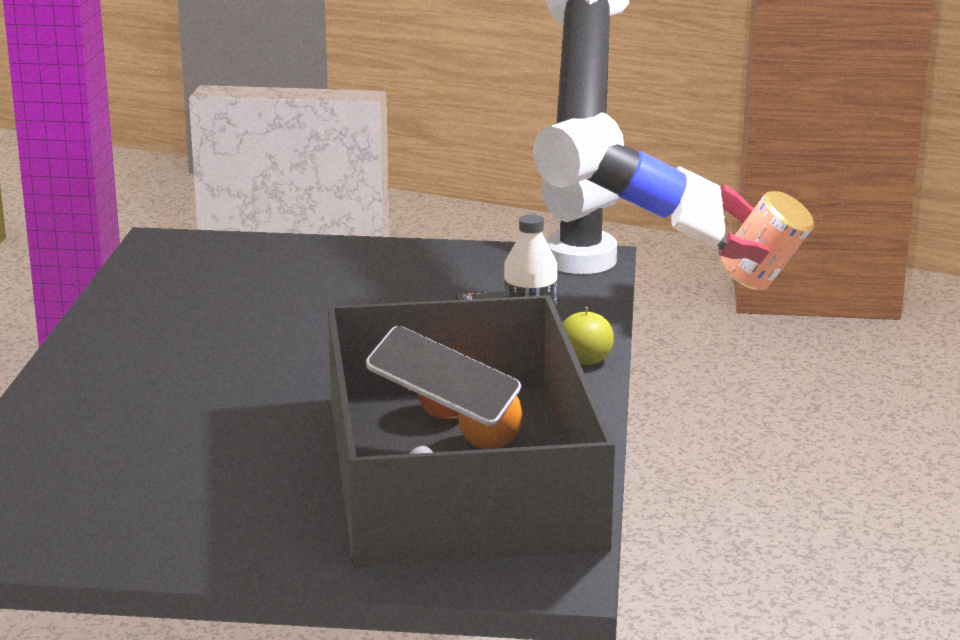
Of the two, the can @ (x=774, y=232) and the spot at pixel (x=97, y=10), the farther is the spot at pixel (x=97, y=10).
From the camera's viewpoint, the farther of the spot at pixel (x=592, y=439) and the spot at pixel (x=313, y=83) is the spot at pixel (x=313, y=83).
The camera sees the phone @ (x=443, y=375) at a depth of 1.97 meters.
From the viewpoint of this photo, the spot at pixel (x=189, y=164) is 5.35 meters away.
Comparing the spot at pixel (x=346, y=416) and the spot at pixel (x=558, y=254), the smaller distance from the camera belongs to the spot at pixel (x=346, y=416).
